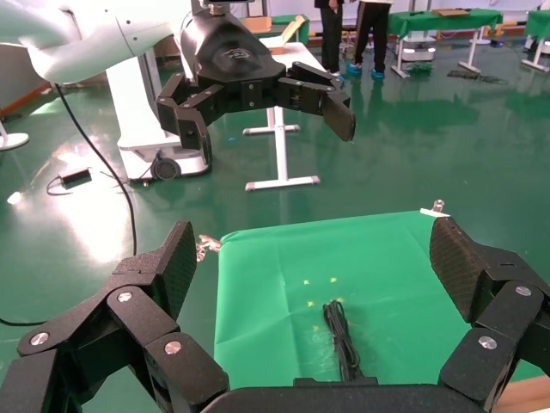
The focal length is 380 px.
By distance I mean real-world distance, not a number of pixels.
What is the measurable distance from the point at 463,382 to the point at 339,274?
77.6cm

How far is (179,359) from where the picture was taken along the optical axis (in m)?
0.08

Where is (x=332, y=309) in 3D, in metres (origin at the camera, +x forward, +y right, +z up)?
(0.719, 0.111, -0.199)

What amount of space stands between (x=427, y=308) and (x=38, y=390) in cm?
76.3

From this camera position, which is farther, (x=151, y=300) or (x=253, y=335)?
(x=253, y=335)

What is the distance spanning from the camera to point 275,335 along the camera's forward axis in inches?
27.50

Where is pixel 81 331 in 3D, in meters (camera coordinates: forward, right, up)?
(0.093, -0.048, -0.031)

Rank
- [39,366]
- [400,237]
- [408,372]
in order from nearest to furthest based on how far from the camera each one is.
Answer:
[39,366], [408,372], [400,237]

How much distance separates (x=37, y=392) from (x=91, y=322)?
2.4cm

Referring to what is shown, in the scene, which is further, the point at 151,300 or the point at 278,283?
the point at 278,283

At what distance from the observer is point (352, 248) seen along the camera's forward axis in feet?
2.97

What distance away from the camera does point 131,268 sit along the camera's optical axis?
117mm

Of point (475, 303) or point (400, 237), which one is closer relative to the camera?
point (475, 303)

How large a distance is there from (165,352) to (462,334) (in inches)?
28.59

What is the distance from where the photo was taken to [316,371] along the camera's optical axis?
0.63 meters

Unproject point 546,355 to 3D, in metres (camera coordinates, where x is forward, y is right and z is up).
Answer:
(0.094, 0.071, -0.039)

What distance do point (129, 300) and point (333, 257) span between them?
0.80 meters

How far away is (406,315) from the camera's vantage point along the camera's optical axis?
2.363 ft

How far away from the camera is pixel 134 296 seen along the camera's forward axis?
0.10 meters

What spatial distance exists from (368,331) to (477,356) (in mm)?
665

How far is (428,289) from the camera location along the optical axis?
2.548ft

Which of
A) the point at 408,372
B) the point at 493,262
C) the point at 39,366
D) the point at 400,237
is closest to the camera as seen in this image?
the point at 39,366

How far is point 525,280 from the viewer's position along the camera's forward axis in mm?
102
